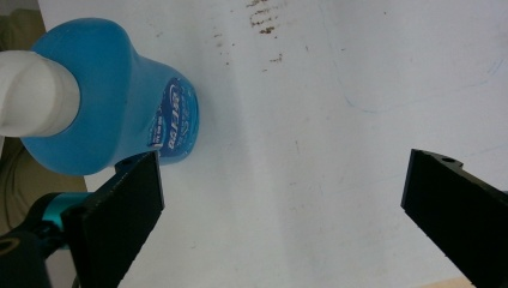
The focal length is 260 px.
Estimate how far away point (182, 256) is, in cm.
28.6
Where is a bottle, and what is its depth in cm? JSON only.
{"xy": [100, 105], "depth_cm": 12.0}
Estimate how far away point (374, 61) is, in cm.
28.0
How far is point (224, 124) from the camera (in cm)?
28.3
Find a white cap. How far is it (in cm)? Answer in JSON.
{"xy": [40, 89], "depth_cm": 9.7}
